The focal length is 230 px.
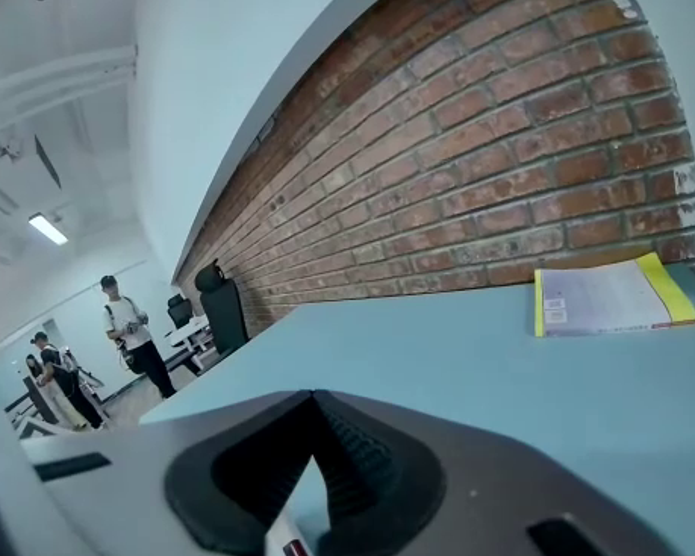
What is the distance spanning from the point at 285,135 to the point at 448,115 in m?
0.51

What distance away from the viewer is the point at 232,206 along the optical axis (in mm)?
1071

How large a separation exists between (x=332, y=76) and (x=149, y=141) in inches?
67.18

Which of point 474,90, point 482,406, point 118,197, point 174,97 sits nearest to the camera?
point 482,406

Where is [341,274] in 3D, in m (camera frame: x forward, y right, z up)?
(0.799, -0.021, 0.011)

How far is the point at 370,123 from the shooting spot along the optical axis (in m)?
0.50

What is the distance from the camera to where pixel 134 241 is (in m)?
3.24

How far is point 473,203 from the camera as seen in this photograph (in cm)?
45.2

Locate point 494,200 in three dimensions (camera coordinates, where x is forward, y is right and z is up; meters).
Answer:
(0.423, 0.302, 0.156)

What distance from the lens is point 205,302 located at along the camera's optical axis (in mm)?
1415

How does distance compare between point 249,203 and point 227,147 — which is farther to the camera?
point 249,203

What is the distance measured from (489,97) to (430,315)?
1.516 feet

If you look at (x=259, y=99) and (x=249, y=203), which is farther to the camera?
(x=249, y=203)

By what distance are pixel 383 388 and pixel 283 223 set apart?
0.73m

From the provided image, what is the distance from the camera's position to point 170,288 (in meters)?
3.64

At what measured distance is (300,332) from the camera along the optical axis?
738 millimetres

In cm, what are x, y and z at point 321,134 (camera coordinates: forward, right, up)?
(58.6, -6.5, 40.9)

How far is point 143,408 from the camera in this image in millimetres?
2089

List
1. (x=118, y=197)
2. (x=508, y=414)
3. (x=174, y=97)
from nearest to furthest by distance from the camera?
(x=508, y=414) < (x=174, y=97) < (x=118, y=197)

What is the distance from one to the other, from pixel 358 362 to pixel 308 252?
51.3 cm

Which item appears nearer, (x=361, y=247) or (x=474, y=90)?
(x=474, y=90)

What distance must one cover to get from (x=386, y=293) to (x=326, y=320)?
0.22 metres

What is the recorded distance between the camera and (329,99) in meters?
0.52
